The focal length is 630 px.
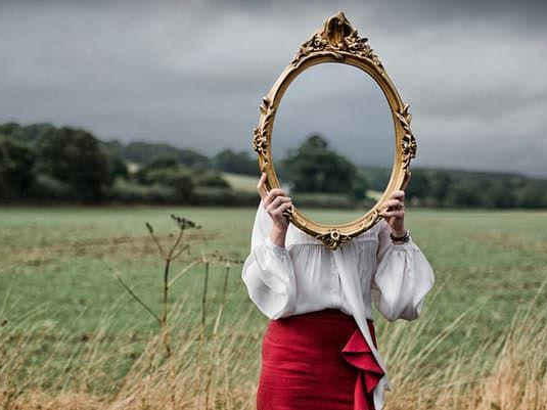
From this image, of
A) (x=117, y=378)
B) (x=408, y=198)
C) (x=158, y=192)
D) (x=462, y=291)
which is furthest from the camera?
(x=158, y=192)

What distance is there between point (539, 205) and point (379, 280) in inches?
629

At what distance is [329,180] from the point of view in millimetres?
2762

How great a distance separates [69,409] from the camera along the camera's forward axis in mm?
3650

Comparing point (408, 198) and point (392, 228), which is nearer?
point (392, 228)

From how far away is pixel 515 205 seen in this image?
15914 mm

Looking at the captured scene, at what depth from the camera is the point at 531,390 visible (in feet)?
12.8

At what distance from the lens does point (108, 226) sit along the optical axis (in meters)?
25.4

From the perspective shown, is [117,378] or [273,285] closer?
[273,285]

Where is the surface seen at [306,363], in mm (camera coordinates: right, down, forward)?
(118, 574, 2298)

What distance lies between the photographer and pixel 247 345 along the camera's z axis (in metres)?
5.68

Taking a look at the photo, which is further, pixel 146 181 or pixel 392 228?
pixel 146 181

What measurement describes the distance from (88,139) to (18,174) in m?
3.93

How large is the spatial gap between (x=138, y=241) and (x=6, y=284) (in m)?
8.43

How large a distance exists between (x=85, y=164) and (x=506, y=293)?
23.2 metres

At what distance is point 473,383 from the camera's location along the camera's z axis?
5.24m

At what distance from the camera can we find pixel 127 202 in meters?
31.7

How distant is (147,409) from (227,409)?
453mm

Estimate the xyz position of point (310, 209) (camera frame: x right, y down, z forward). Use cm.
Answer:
(14, 2, 247)

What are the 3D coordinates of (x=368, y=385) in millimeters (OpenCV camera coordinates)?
(344, 655, 2304)

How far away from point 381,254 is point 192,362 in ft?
6.65

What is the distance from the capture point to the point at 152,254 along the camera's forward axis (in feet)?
56.0

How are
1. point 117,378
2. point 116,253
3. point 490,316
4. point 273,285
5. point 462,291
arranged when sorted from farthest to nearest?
point 116,253
point 462,291
point 490,316
point 117,378
point 273,285
